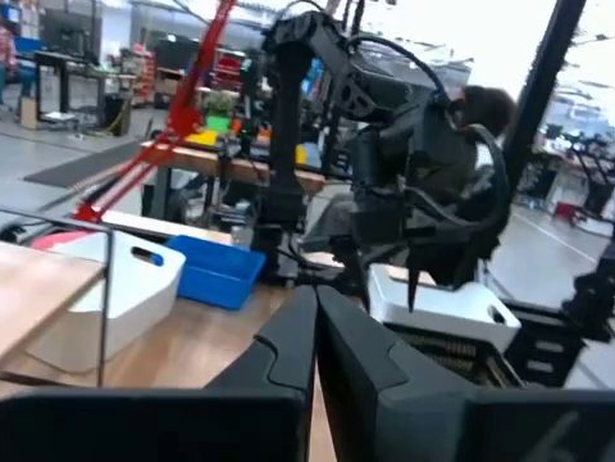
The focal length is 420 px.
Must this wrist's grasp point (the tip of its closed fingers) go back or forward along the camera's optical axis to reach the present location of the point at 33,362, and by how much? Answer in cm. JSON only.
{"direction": "forward", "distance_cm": 31.5}

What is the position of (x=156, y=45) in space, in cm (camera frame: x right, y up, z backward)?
(-170.9, 209.7, -459.9)

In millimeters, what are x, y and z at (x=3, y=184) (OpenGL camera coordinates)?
(-2361, 363, -3059)

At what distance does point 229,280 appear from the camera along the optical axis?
0.60 meters

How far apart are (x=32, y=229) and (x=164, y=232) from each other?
9.02 inches

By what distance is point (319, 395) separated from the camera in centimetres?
47.9

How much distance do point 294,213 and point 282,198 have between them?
37 mm

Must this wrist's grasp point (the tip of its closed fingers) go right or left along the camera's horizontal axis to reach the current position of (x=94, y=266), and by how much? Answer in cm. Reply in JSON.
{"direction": "left", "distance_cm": 19.2}

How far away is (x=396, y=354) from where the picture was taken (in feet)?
0.22

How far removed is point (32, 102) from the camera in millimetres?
4626

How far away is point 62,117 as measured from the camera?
15.717 feet

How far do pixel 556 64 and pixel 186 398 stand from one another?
75.5 cm

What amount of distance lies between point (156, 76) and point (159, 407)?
5325 mm

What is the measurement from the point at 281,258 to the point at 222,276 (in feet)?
0.56

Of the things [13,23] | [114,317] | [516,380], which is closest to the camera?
[114,317]

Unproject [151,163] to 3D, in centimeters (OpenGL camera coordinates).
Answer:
(-24.1, 10.4, -62.7)

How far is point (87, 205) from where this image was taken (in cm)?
62.7

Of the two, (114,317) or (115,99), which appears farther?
(115,99)

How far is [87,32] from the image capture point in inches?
175.42

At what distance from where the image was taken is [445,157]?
477mm

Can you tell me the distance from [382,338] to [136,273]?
1.774 ft

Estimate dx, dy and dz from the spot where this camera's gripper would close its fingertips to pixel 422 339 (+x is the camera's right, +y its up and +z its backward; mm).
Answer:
(154, -130, -473)

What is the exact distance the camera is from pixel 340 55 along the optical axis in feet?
2.00

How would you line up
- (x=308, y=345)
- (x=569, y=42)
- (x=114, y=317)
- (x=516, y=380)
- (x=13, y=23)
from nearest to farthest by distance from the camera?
(x=308, y=345) → (x=114, y=317) → (x=516, y=380) → (x=569, y=42) → (x=13, y=23)

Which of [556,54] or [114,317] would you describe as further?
[556,54]

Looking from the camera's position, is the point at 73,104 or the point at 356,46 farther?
the point at 73,104

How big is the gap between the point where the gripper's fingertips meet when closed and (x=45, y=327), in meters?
0.26
